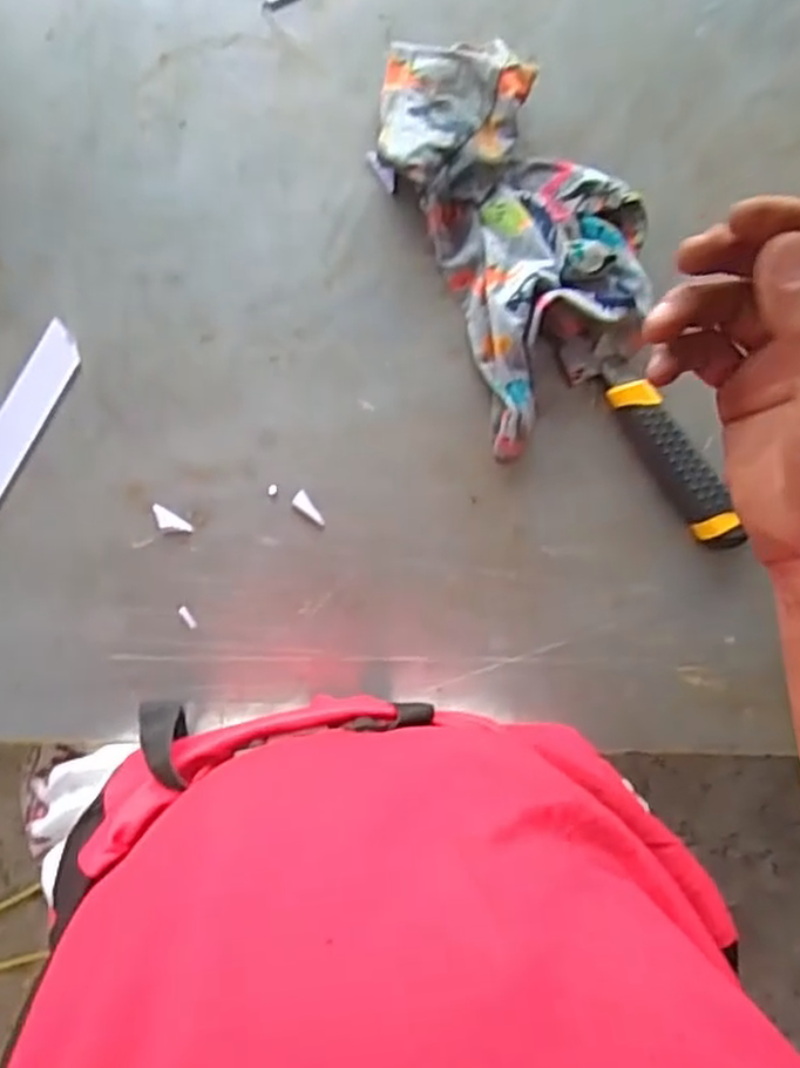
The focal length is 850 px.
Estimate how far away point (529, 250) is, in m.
0.55
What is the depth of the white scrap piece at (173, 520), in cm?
54.8
